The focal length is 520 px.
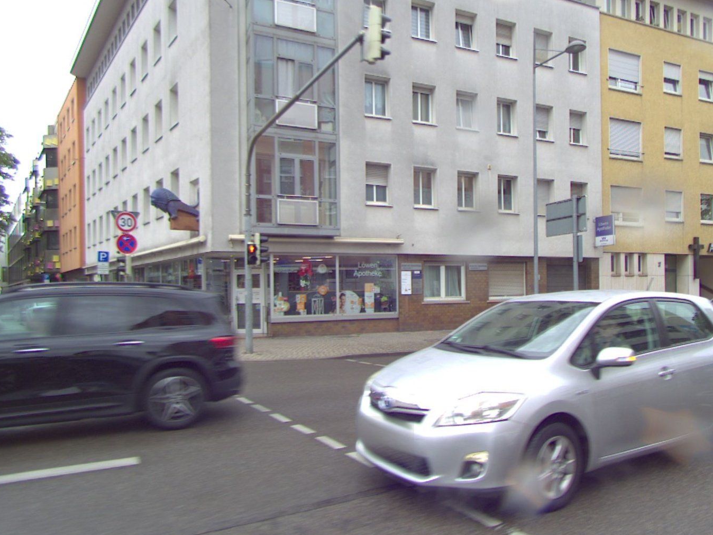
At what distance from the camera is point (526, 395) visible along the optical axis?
143 inches

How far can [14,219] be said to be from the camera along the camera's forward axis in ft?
247

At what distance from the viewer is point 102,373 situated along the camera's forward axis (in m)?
5.73

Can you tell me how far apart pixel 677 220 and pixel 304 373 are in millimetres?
21471

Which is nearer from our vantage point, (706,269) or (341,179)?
(341,179)

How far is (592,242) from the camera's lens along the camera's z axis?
72.4 feet

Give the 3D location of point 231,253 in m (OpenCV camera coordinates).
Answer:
(-3.85, -0.42, 16.34)

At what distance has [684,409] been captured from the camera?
4.36 meters

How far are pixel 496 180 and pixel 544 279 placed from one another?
15.1 feet

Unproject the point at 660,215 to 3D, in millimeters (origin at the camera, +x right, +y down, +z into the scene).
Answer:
(14518, -2370, 24335)

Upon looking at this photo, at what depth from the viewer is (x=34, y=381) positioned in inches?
219

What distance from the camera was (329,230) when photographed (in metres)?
16.9

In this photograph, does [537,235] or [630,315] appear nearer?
[630,315]

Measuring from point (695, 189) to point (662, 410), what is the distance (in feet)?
85.0

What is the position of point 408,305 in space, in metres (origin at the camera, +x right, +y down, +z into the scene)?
(1.89, 1.33, 18.93)

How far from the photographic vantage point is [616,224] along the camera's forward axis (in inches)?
907

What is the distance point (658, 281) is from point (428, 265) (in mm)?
12427

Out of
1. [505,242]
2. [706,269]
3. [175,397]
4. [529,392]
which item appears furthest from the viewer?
[706,269]

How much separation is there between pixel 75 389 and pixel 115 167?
23234 mm

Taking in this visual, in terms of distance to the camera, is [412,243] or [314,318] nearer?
[314,318]

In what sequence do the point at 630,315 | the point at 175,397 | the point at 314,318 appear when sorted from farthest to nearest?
the point at 314,318 > the point at 175,397 > the point at 630,315

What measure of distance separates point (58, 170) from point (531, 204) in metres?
36.2

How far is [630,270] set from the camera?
76.7 ft
